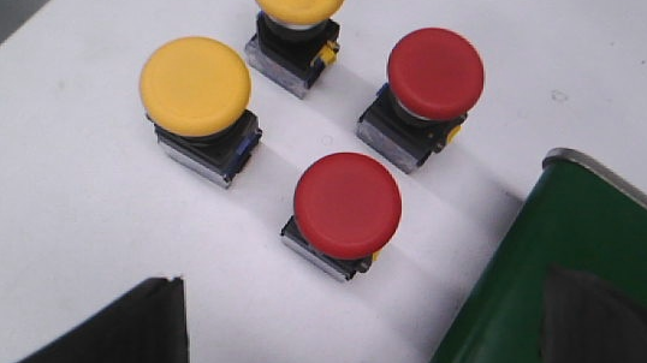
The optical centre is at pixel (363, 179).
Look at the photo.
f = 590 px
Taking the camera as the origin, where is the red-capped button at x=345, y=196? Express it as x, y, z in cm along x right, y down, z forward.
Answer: (-0.6, 0.6, 20.7)
